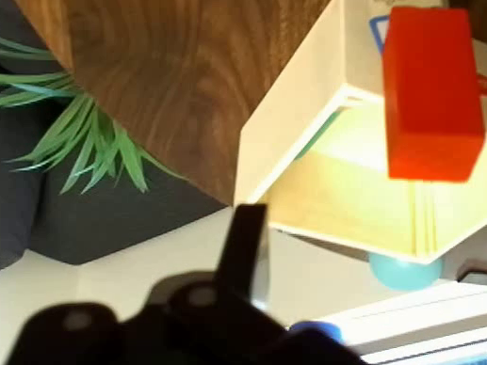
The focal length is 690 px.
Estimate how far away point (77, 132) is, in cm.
114.8
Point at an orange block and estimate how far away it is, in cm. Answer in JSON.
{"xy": [432, 100], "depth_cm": 22.8}
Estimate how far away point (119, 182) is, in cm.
135.0
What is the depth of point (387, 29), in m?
0.26
